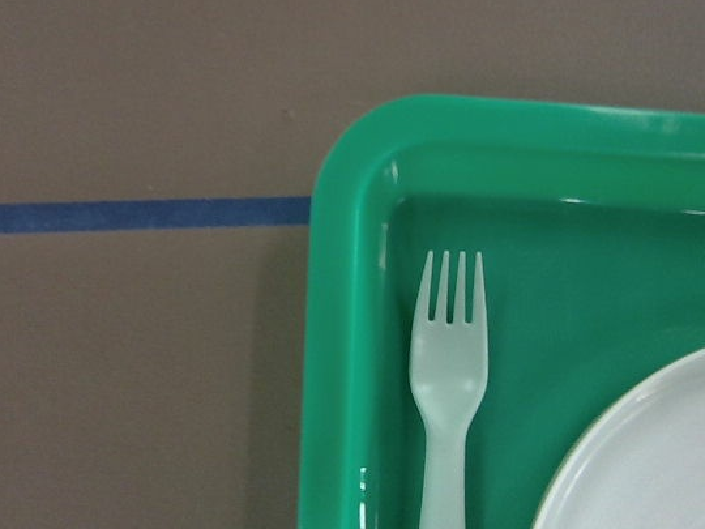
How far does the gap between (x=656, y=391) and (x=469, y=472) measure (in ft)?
0.21

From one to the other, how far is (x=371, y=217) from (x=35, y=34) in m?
0.13

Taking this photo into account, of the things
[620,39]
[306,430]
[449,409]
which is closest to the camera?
[306,430]

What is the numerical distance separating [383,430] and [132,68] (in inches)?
5.72

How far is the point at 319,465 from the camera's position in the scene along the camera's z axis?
16.8 centimetres

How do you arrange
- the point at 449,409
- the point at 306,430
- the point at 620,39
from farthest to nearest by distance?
1. the point at 620,39
2. the point at 449,409
3. the point at 306,430

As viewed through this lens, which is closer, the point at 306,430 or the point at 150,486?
the point at 306,430

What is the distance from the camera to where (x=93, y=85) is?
0.20 metres

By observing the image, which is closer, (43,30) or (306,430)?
(306,430)

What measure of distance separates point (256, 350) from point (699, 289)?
0.490ft

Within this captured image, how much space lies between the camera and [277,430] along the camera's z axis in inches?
7.92

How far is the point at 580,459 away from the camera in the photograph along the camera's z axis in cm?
18.6

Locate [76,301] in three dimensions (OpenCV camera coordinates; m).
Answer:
(-0.090, 0.012, 0.201)

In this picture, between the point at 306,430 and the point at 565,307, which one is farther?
the point at 565,307

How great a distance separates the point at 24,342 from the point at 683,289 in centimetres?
21.7

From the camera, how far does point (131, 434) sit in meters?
0.20

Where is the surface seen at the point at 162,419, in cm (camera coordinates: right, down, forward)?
(-6.1, 5.0, 20.0)

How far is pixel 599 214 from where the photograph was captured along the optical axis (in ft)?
0.66

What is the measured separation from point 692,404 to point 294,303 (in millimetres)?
132

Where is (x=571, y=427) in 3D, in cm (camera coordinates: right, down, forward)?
(7.1, 5.3, 19.7)

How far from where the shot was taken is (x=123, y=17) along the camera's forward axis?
205 millimetres

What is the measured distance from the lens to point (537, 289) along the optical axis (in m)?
0.20

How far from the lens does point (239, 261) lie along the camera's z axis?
0.20 metres
